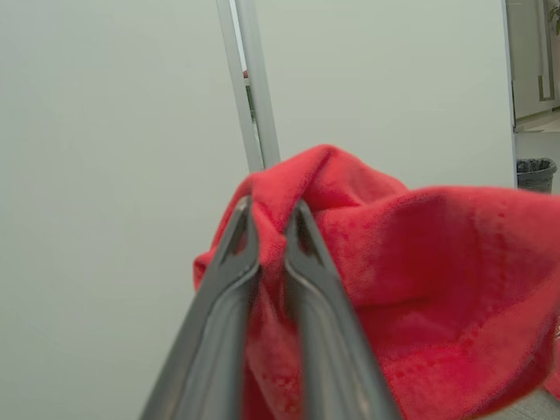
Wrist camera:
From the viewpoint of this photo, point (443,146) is 113.9 cm away.
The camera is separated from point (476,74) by 119.2 cm.
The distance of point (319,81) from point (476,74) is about 61.9 cm.
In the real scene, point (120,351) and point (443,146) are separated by 99.2 cm, point to point.
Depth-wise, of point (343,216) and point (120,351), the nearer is point (343,216).
